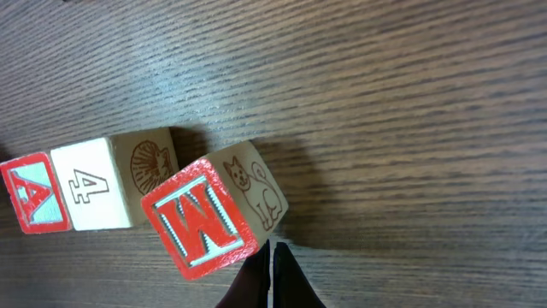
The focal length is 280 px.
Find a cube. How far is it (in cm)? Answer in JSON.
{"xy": [215, 210], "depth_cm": 7.7}
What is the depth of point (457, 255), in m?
0.086
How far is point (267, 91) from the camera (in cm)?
9.6
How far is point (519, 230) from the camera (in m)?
0.080
